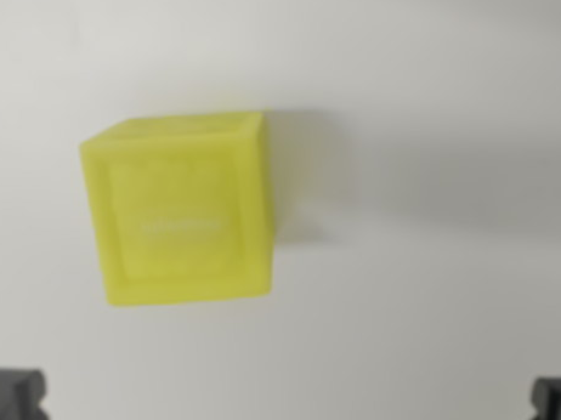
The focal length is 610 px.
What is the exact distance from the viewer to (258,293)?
0.204 m

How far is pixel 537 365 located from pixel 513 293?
0.122 feet

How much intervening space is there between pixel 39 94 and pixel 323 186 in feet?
0.372

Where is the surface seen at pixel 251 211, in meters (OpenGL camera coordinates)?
(-0.009, -0.001, -0.199)

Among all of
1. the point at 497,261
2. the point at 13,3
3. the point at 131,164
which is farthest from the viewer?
the point at 497,261

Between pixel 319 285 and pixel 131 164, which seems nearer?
pixel 131 164

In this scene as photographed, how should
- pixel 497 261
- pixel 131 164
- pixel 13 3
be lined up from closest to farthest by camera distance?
1. pixel 131 164
2. pixel 13 3
3. pixel 497 261

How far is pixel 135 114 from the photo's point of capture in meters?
0.238

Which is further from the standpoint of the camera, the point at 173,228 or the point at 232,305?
the point at 232,305

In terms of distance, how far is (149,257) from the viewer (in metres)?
0.203

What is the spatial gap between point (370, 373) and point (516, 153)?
0.111 metres

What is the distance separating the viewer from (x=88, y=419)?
0.900ft

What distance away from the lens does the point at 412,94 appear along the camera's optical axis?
0.771 ft

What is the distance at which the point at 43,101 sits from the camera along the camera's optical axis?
236mm

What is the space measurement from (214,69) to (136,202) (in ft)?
0.212

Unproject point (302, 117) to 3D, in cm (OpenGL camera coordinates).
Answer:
(0.9, 3.6, -23.8)

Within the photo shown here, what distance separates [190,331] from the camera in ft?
0.862

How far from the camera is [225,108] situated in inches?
9.34

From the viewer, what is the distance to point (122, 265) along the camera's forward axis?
20.3 cm

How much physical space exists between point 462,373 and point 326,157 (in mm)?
114

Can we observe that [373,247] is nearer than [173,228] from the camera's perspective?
No

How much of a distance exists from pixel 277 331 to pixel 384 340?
0.152 feet

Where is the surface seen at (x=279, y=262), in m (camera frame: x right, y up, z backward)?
(0.000, -0.022, -0.254)
